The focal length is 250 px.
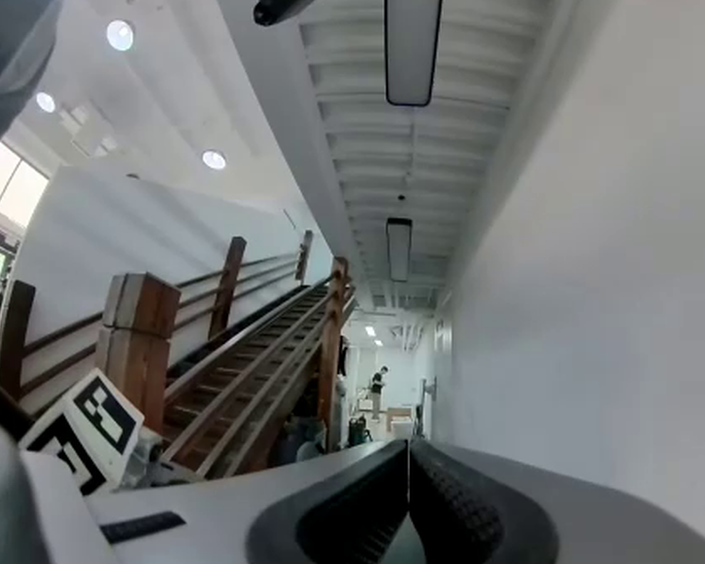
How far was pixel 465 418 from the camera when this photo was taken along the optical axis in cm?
162.7

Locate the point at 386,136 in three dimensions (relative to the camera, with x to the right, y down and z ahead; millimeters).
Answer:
(187, -941, 1564)

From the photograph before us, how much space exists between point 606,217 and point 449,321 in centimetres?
229.5

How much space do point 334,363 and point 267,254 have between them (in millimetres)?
2286

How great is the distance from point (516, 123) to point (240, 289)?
3.41m

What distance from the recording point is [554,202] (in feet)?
2.35

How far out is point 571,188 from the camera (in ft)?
2.01

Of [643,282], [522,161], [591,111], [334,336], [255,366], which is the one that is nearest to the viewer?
[643,282]

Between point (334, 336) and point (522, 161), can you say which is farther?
point (334, 336)

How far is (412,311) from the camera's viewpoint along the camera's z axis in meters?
3.51

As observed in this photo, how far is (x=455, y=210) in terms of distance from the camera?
2100 mm

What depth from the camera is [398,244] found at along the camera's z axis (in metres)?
2.19

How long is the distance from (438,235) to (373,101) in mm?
1529

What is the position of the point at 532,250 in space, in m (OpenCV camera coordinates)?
(0.719, -0.151, 0.874)

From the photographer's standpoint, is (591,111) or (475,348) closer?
(591,111)

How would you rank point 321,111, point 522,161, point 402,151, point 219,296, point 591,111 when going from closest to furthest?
point 591,111, point 522,161, point 321,111, point 402,151, point 219,296

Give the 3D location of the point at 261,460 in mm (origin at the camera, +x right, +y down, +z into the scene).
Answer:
(-678, 1167, 1479)

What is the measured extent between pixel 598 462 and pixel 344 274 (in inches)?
105.25

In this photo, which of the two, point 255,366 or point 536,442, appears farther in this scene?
point 255,366

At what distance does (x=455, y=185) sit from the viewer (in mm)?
1828

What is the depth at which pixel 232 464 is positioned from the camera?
1.15 metres

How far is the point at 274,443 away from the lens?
1702mm

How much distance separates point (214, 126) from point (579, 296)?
306.8 cm
